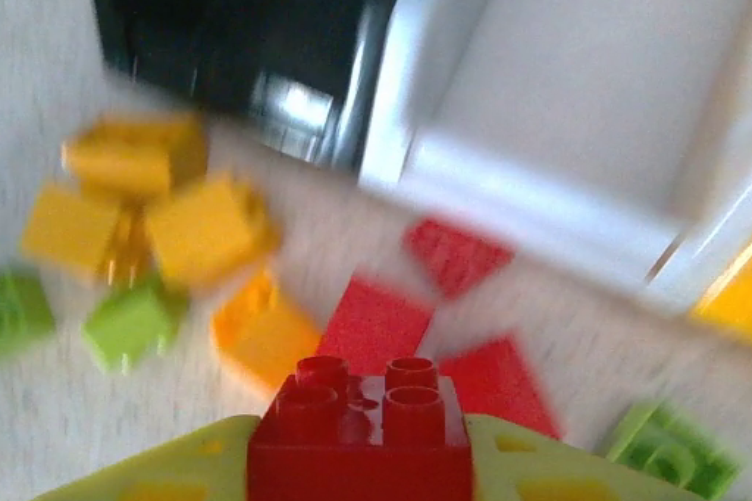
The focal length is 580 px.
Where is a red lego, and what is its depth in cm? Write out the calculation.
Location: (359, 463)
Edges: (247, 468), (470, 468)
Apparent span = 470 - 247 = 223 px
Actual span: about 2.9 cm
Depth = focal length * actual span / apparent span = 580 * 2.9 / 223 = 7.5 cm
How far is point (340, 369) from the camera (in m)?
0.095
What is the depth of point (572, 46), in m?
0.240
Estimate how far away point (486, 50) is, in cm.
24.5
